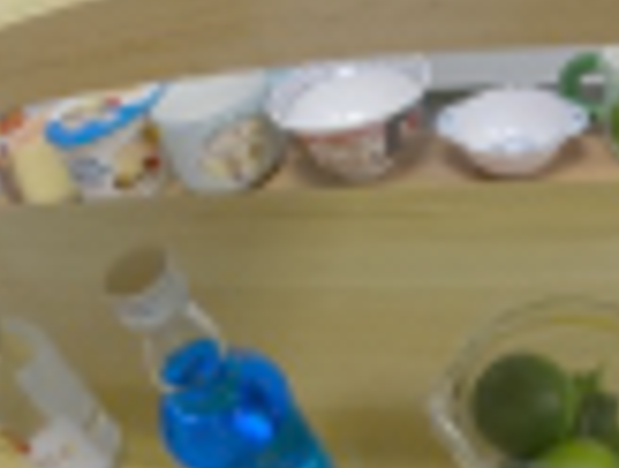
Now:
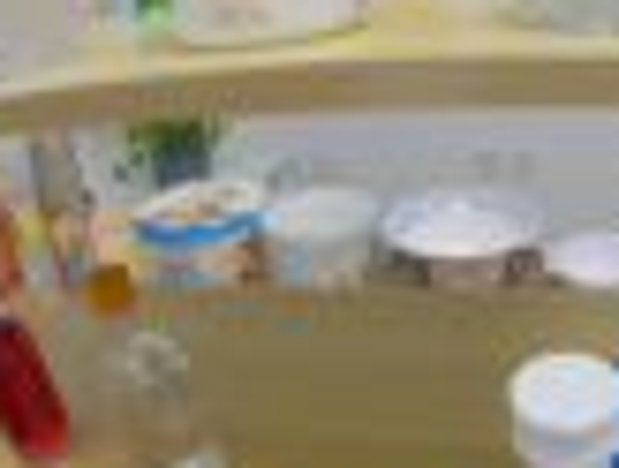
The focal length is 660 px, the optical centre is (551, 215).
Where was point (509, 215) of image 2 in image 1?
[403, 74]
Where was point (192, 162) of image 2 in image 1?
hidden
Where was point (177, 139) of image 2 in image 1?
hidden
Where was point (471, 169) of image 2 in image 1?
hidden
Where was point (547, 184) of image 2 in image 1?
hidden
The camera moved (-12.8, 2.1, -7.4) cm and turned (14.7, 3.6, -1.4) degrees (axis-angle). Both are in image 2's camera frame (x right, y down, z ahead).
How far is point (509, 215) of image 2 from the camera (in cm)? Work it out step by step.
Match in image 1: (403, 74)
Lens distortion: small
With the camera's turn undone = (403, 74) rotated by (-14.7, -3.6, 1.4) degrees = (364, 241)
Parallax in x = 364 - 509 = -145 px
Pixels from centre = 364 - 551 = -187 px
Depth = (focal length × move right - pixels from centre × move ahead) / parallax = (660 × (-12.8) - (-187) × (-7.4)) / (-145) = (-8448 - 1383.8) / (-145) = -9831.8 / (-145) = 67.8 cm
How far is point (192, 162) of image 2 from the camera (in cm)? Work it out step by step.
Match in image 1: hidden, so can't triangulate
Depth by eye ≈ 127.0 cm
